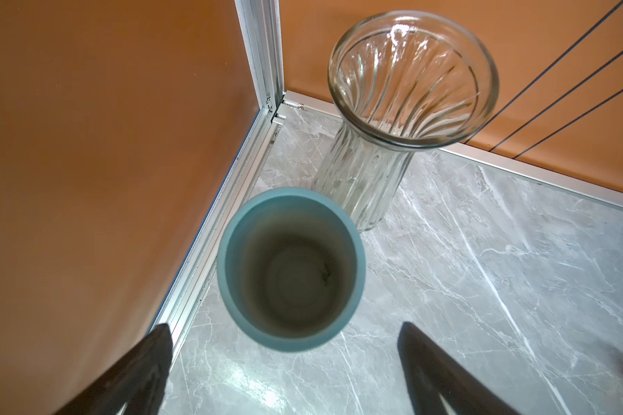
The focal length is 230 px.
1. I want to know how far the vase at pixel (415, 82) is from the camera. [centimeters] Tell me briefly.
It's about 17.2 cm away.
2. Relative to the hand, does the vase fall on the left or right? Tell me briefly.
Right, that's it.
3. I'm the arm. In my wrist camera, how far is the vase above or below where I'm pointing (centimeters)? Tell me briefly.
Should be 8.5 cm up.
